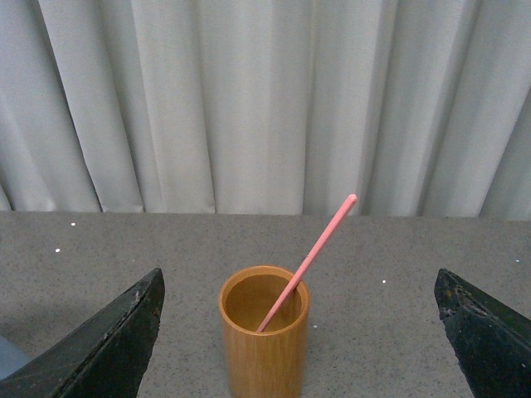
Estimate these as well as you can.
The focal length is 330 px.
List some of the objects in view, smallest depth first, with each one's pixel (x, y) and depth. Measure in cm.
brown cup: [269, 363], 27.6 cm
gray curtain: [406, 107], 57.5 cm

